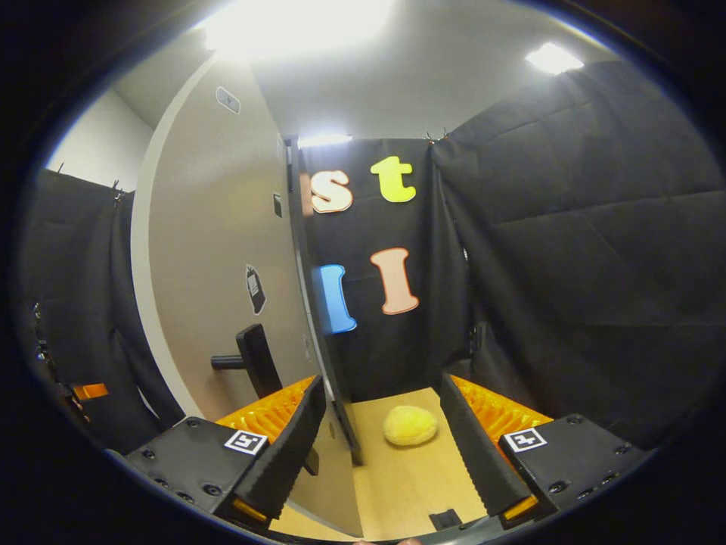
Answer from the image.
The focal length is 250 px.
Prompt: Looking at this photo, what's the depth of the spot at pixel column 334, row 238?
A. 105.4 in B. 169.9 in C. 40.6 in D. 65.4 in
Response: C. 40.6 in

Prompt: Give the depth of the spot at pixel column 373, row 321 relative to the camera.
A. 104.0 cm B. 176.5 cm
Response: A. 104.0 cm

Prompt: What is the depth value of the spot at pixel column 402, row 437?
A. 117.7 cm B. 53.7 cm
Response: B. 53.7 cm

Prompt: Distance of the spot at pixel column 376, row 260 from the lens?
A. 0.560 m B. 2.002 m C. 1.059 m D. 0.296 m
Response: C. 1.059 m

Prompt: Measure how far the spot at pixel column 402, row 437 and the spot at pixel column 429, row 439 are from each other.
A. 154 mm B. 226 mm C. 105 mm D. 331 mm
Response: C. 105 mm

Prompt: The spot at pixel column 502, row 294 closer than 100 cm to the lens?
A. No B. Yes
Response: B. Yes

